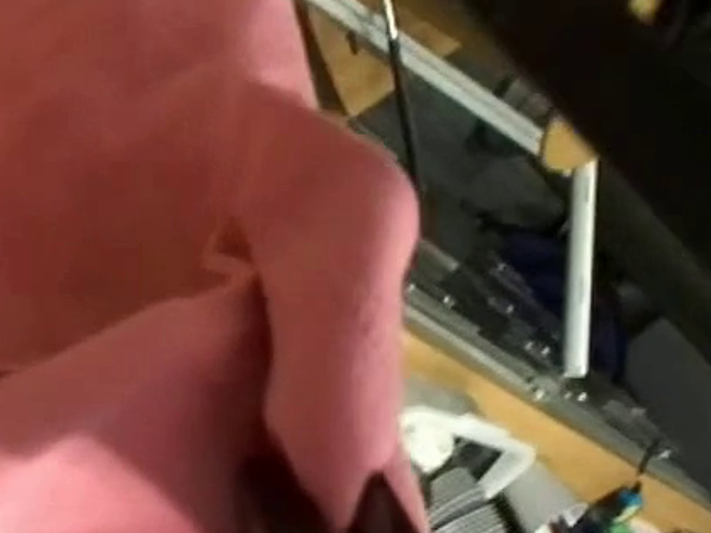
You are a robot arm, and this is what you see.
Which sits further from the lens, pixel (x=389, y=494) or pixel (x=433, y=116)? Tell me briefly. Between pixel (x=433, y=116) and pixel (x=389, y=494), the more distant from the lens is pixel (x=433, y=116).
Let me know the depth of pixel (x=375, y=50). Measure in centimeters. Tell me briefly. Pixel (x=375, y=50) lies at roughly 211.1 centimetres from the camera.
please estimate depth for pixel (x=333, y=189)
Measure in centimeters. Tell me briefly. The range from the camera to pixel (x=333, y=189) is 17.0 centimetres.
